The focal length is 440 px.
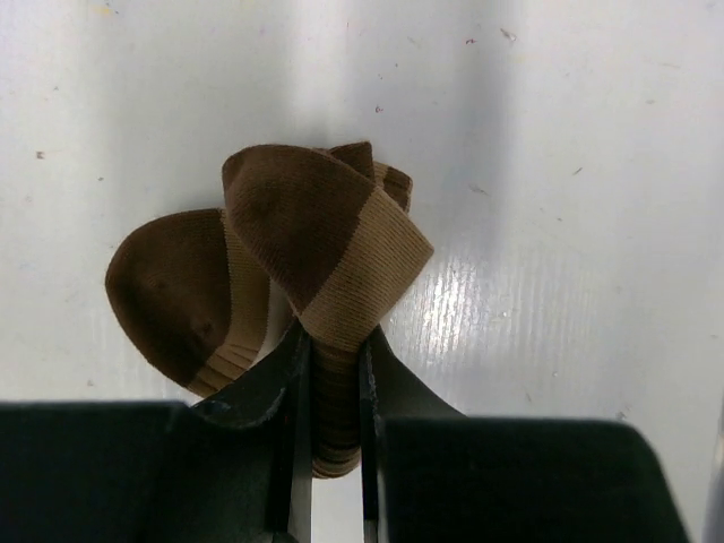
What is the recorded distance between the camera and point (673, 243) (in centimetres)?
18.0

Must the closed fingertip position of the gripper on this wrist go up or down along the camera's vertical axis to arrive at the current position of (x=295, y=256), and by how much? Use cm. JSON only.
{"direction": "up", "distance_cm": 2.2}

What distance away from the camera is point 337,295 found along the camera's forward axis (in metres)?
0.116

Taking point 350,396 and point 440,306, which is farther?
point 440,306

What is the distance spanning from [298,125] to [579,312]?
0.442ft

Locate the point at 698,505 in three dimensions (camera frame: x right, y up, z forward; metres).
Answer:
(0.148, -0.101, 0.192)

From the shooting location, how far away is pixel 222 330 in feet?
0.512

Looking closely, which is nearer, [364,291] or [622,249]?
[364,291]

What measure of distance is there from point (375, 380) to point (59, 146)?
0.150m

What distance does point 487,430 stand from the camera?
0.106 ft

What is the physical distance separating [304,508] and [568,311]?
0.133 metres

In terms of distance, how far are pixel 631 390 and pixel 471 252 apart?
0.092 m

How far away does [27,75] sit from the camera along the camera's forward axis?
6.20 inches

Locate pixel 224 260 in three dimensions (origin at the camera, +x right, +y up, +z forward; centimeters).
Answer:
(-4.7, 0.5, 15.3)

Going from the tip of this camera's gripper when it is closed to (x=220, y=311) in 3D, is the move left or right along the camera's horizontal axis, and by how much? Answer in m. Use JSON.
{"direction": "left", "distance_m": 0.043}

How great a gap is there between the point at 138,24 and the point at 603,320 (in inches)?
8.35

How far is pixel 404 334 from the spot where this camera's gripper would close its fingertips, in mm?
37

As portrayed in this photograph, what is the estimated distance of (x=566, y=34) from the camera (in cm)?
16.8

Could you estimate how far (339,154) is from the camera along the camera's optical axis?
0.417 feet

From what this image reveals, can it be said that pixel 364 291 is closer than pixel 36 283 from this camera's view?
Yes

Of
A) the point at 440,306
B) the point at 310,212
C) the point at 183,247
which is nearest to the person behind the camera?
the point at 310,212

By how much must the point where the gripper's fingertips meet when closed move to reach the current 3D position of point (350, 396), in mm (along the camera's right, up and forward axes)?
(3, -16, -29)

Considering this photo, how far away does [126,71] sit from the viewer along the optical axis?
15.9cm

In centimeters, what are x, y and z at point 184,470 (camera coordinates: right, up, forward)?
(-1.6, -1.8, 4.1)

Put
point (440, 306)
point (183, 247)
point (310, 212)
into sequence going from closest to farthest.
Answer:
point (310, 212) → point (183, 247) → point (440, 306)

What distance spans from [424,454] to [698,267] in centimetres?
20.2

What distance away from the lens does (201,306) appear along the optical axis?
155 millimetres
